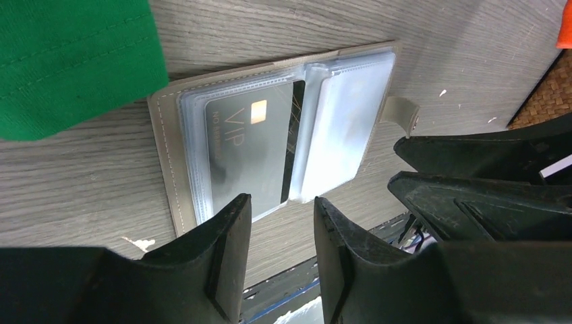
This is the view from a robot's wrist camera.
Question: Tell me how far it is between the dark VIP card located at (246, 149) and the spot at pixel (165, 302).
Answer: 9.8cm.

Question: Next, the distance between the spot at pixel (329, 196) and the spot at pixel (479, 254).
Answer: 22.7cm.

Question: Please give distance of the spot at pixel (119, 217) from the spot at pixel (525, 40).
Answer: 43.5cm.

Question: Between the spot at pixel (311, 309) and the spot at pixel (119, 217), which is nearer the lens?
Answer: The spot at pixel (119, 217).

